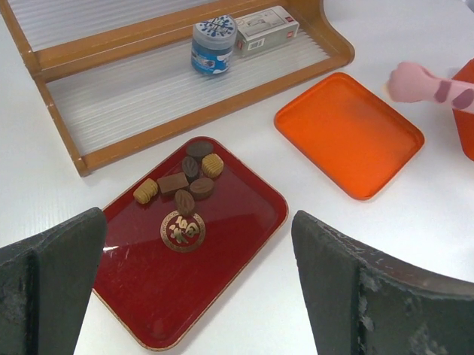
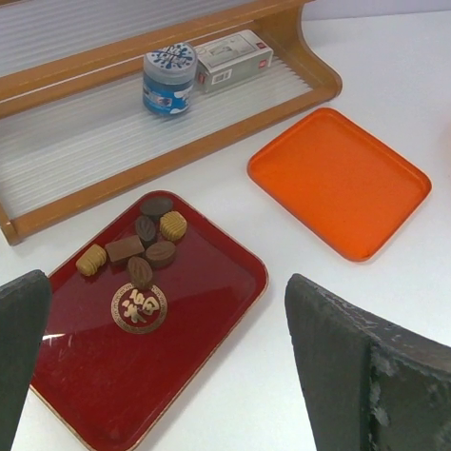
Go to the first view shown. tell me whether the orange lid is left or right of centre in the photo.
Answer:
Right
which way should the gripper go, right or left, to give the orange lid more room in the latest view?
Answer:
Left
